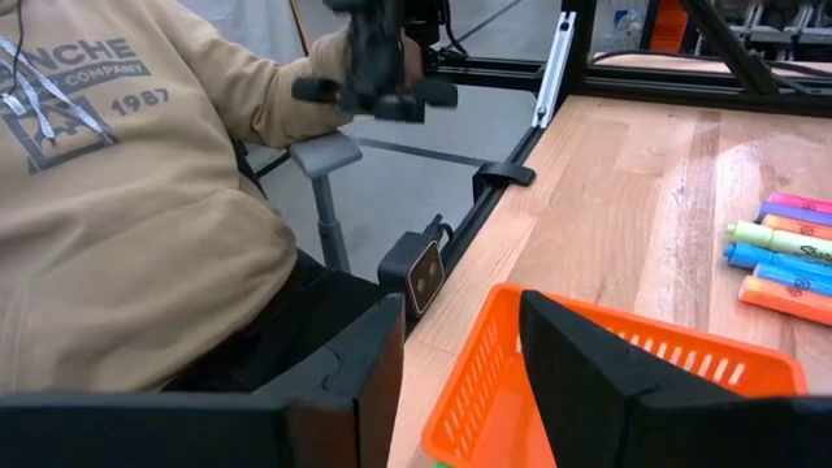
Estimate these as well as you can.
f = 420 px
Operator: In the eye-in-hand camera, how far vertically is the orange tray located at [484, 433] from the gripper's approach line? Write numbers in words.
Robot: fourteen centimetres down
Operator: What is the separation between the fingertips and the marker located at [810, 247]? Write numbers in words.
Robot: thirty-three centimetres
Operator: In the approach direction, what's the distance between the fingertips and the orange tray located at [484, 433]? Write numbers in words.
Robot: nine centimetres
